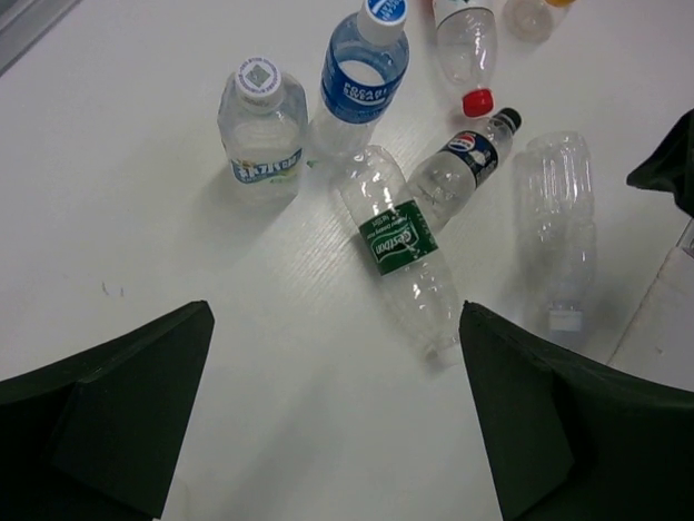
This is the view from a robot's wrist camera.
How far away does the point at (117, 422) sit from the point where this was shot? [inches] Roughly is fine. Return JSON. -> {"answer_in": 4}
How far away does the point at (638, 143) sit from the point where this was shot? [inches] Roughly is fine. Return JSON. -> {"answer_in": 21}
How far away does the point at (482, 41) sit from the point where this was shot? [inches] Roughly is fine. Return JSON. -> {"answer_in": 18}
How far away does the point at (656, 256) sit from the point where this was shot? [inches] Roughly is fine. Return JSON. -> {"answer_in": 20}
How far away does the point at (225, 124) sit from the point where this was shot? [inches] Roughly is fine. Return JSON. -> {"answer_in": 12}
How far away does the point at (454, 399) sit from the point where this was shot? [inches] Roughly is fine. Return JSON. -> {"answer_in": 18}
